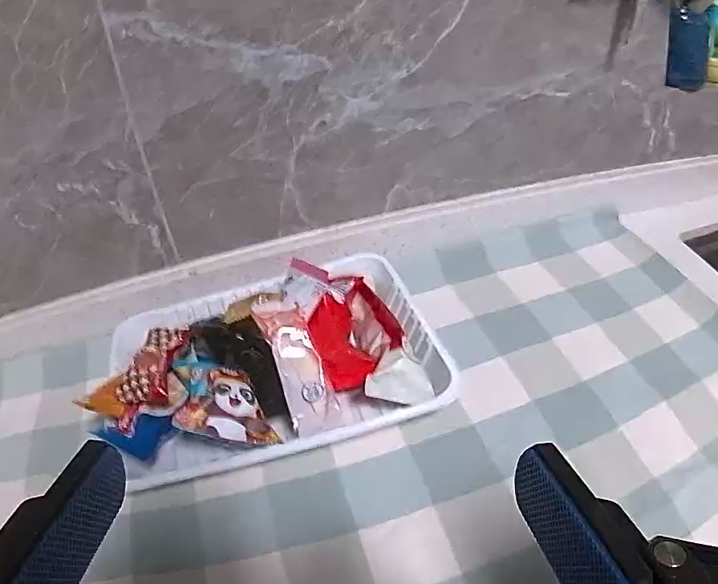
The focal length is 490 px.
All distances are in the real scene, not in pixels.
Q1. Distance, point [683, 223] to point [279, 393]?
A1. approx 0.579 metres

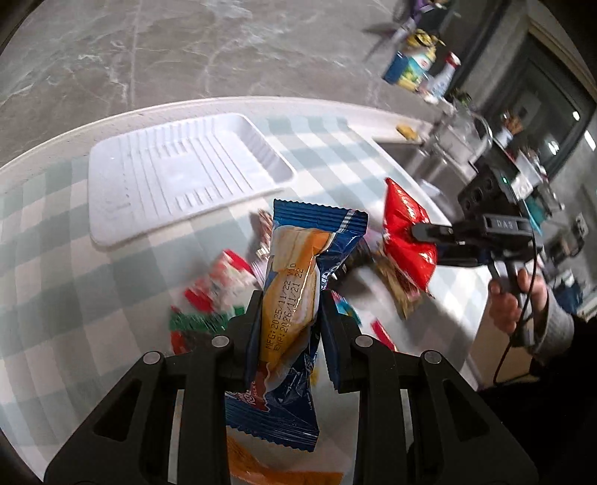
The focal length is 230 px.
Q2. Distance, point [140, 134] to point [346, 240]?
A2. approx 0.352 metres

